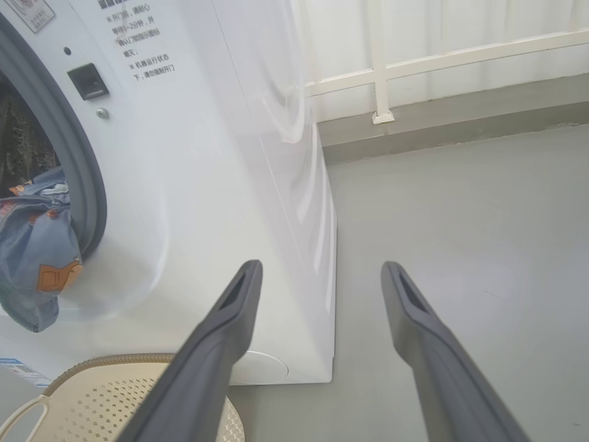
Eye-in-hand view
Q1. Using depth, how far is the washing machine seen at (196,184) from the point at (567,231)? Roughly is fine.
A1. approx. 73 cm

Q2. Is it the point at (391,127) or the washing machine seen at (196,184) that's closer to the camera?
A2. the washing machine seen at (196,184)

Q3. what is distance of the point at (155,98) to the camera
Roughly is fine.
A3. approx. 21 cm

Q4. camera to the point at (180,283) distance pls
Roughly is fine.
A4. approx. 33 cm

